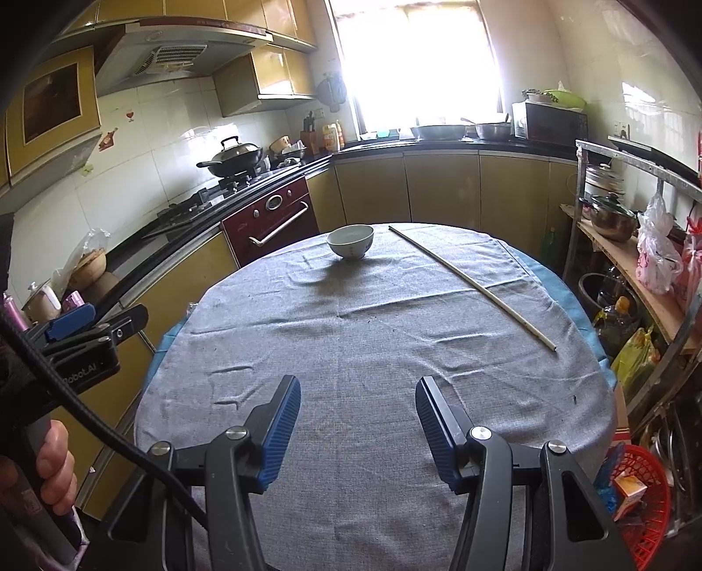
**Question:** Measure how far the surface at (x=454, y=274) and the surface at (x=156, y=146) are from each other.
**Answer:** 143.8 cm

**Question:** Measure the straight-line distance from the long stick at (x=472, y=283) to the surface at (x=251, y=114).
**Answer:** 189.4 cm

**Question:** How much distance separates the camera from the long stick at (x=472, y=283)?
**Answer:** 47.6 cm

